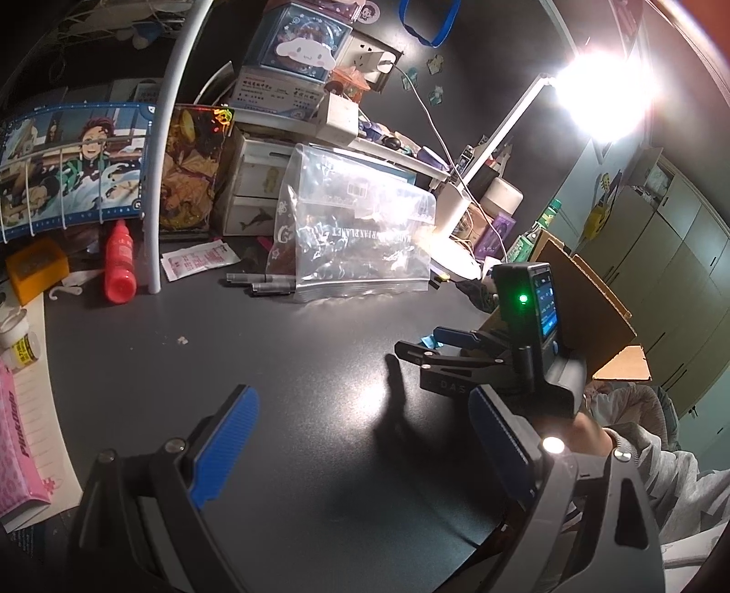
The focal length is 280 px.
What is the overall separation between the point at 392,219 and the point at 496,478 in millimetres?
321

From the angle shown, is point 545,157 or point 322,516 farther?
point 545,157

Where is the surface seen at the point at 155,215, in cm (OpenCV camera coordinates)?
(-16.0, -7.1, 16.1)

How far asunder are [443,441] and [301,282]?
20.5cm

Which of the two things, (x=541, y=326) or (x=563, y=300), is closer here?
(x=541, y=326)

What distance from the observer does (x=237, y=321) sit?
0.759 ft

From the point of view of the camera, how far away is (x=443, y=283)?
0.461 meters

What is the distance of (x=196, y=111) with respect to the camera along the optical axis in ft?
0.599

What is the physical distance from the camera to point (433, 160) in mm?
369

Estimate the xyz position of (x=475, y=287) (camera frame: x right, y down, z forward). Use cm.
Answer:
(19.8, -3.8, 47.0)

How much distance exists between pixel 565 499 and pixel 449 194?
1.751ft

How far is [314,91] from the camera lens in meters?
0.233

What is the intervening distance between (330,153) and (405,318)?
8.37 inches

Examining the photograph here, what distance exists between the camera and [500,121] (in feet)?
1.820

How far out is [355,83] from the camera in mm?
275

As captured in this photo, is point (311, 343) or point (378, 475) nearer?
point (378, 475)

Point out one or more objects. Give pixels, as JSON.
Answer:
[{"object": "pink box", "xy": [13, 451]}, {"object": "red bottle", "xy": [119, 262]}]

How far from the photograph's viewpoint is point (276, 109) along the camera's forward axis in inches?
9.06
